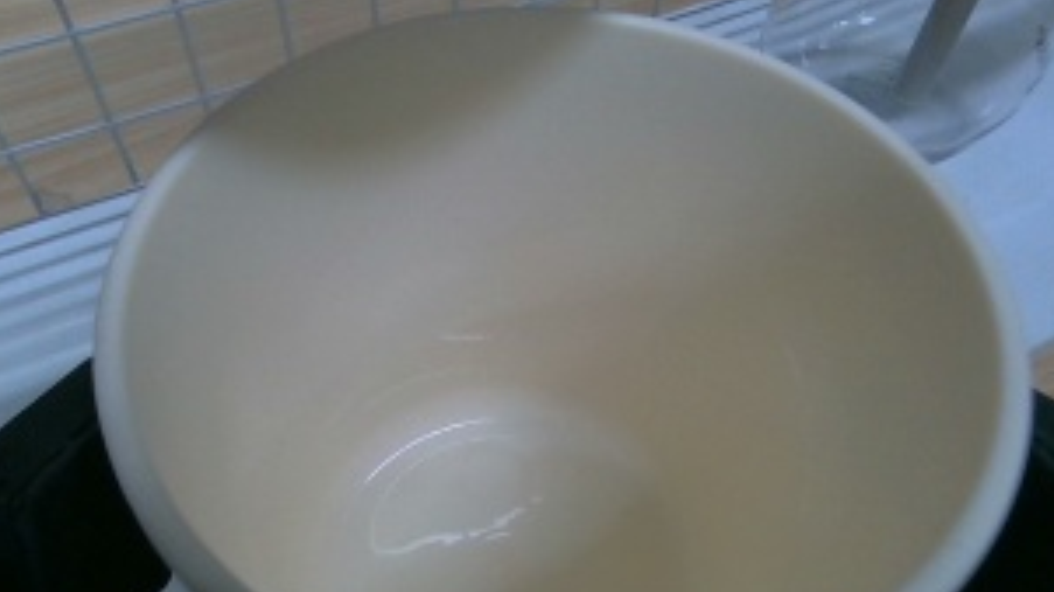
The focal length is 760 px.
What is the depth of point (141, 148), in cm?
23.8
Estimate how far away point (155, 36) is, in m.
0.277
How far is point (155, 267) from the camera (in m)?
0.076
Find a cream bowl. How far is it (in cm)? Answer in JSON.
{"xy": [562, 383], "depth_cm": 13.6}
